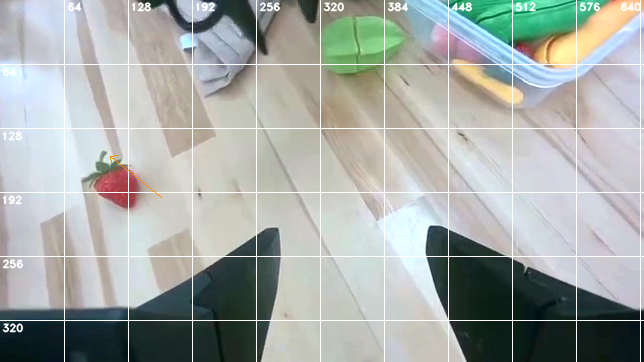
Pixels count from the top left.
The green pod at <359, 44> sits 0.29 m from the camera.
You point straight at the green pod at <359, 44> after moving 0.02 m right and 0.07 m up.
